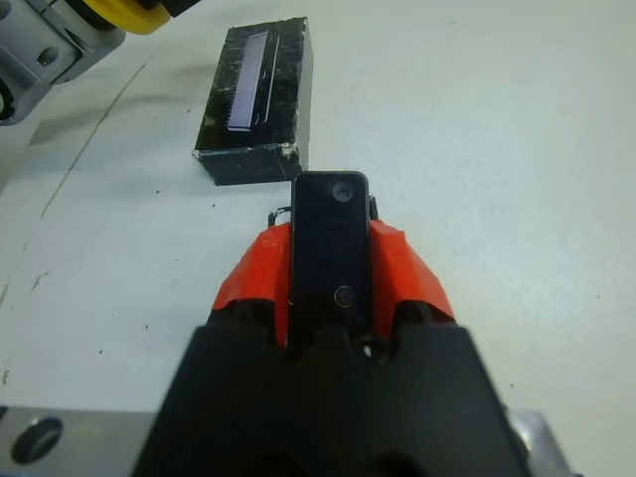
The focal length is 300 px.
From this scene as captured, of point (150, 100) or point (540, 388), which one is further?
point (150, 100)

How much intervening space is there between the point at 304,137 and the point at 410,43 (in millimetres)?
117

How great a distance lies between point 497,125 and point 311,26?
0.532ft

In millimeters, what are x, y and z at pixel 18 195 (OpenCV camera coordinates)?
(-200, -40, 186)

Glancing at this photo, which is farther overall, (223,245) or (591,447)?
(223,245)

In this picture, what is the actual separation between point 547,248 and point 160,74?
27.9 cm

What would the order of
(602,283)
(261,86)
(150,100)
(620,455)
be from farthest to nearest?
1. (150,100)
2. (261,86)
3. (602,283)
4. (620,455)

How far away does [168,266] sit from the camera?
15.1 cm

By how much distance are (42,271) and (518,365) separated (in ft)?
0.773

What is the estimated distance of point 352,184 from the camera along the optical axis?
11.6 centimetres

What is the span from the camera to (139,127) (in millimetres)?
200

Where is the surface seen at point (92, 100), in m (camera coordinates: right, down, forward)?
(-0.177, -0.118, 0.220)

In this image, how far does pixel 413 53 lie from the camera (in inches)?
7.90

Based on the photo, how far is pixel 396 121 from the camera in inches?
6.93

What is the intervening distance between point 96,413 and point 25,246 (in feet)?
0.374

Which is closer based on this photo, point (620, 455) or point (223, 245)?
point (620, 455)

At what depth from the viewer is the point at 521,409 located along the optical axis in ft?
0.356

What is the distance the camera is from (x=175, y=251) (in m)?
0.154

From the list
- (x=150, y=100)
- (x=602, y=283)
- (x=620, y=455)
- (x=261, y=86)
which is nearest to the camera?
(x=620, y=455)

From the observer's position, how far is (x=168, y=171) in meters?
0.179

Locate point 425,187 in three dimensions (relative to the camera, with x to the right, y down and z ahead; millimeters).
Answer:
(51, -36, 154)

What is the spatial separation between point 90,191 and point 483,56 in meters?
0.263

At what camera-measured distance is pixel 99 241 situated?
16.2 cm
